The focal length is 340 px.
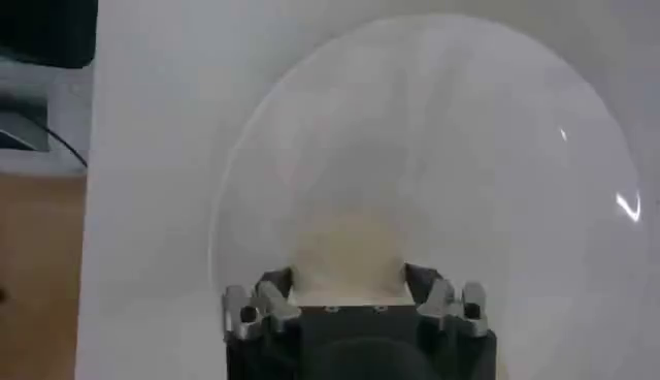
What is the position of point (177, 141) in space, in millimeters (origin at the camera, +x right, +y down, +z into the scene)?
(-99, -34, 214)

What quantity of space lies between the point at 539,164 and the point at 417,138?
97 mm

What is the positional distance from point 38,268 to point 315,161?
88.4 cm

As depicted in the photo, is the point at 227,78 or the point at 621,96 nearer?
the point at 227,78

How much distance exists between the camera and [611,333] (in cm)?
26.1

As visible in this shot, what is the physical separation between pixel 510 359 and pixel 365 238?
15.4 cm

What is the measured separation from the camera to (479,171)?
0.240m

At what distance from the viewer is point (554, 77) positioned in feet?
0.791

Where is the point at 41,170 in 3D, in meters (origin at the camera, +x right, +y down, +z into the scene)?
(-0.591, -0.049, 0.674)

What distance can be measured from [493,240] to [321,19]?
0.645 ft

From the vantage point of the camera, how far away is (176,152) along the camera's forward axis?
0.214m

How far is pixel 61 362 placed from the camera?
78.1 cm

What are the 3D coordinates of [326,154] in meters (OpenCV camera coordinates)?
(-0.004, -0.027, 0.224)

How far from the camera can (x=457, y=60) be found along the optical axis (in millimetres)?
229

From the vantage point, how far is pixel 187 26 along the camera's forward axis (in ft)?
0.703

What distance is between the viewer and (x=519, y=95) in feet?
0.782

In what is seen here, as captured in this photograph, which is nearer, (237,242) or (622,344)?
(237,242)

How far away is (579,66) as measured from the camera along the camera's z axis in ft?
0.832

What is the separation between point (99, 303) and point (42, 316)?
0.800 m

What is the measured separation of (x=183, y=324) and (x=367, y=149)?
0.167 meters
